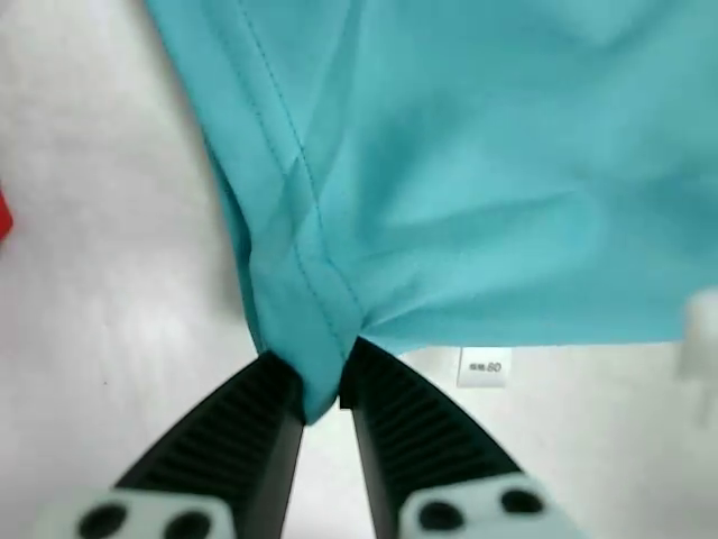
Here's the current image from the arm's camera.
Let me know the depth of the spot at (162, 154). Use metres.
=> approximately 0.134 m
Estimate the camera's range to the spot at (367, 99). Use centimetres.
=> approximately 12.5 cm
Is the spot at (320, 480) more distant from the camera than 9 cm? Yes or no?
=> yes
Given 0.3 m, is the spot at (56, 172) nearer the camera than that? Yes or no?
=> yes
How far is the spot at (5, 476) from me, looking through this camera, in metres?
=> approximately 0.178 m
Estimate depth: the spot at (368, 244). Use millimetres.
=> approximately 134 mm
